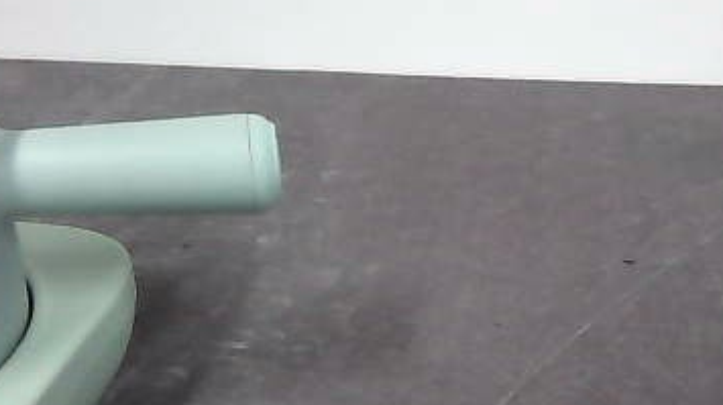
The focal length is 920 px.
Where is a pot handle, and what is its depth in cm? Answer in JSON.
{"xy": [186, 161], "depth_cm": 27.8}
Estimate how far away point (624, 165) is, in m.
0.578
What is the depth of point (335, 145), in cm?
59.5
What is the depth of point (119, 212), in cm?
28.3
